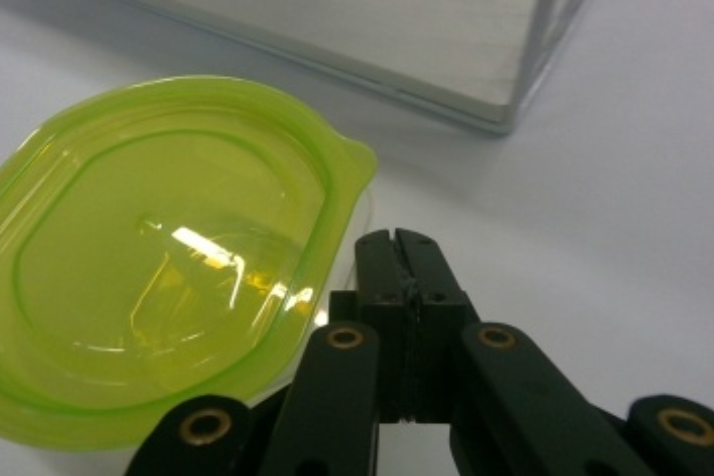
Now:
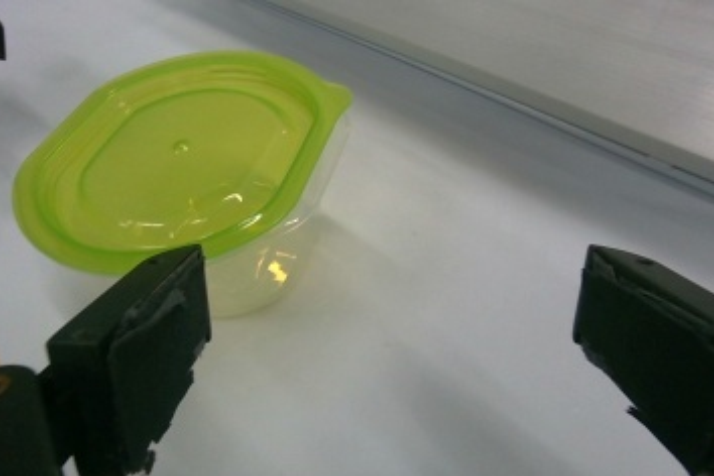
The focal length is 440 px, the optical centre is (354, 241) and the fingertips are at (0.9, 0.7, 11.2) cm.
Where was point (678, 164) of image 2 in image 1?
[403, 88]
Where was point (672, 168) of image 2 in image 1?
[398, 92]
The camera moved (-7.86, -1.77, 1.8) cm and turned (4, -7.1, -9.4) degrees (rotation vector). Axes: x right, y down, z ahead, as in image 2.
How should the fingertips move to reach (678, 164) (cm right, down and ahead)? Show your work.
Same point in image 1: (403, 88)
Lens distortion: small
Corrected for the turn = (403, 88) rotated by (-4, 7.1, 9.4) degrees = (480, 133)
Disparity in x = 480 - 678 = -198 px
Pixels from centre = 480 - 354 = 126 px
Depth = (focal length × move right - pixels from centre × move ahead) / disparity = (440 × (-7.86) - 126 × 1.8) / (-198) = (-3458.4 - 226.8) / (-198) = -3685.2 / (-198) = 18.6 cm
Right of the camera ≈ 13.9 cm
Down from the camera ≈ -3.3 cm
Offset = (right, down, depth) - fingertips = (13.9, -3.3, 18.6) - (0.9, 0.7, 11.2) = (13.0, -4.0, 7.4) cm
Would the fingertips close on that exact spot? no
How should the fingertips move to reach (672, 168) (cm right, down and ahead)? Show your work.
Same point in image 1: (398, 92)
Lens distortion: small
Corrected for the turn = (398, 92) rotated by (-4, 7.1, 9.4) degrees = (474, 136)
Disparity in x = 474 - 672 = -198 px
Pixels from centre = 474 - 354 = 120 px
Depth = (focal length × move right - pixels from centre × move ahead) / disparity = (440 × (-7.86) - 120 × 1.8) / (-198) = (-3458.4 - 216) / (-198) = -3674.4 / (-198) = 18.6 cm
Right of the camera ≈ 13.6 cm
Down from the camera ≈ -3.1 cm
Offset = (right, down, depth) - fingertips = (13.6, -3.1, 18.6) - (0.9, 0.7, 11.2) = (12.7, -3.8, 7.4) cm
Would the fingertips close on that exact spot? no
